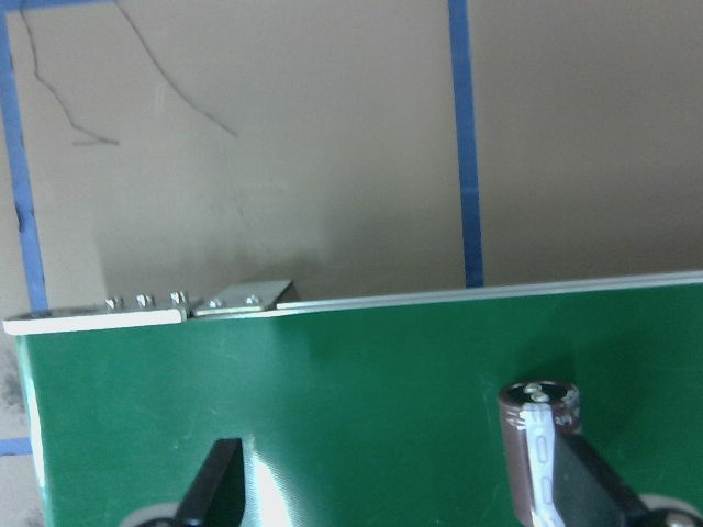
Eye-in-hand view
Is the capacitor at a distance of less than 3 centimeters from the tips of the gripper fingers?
No.
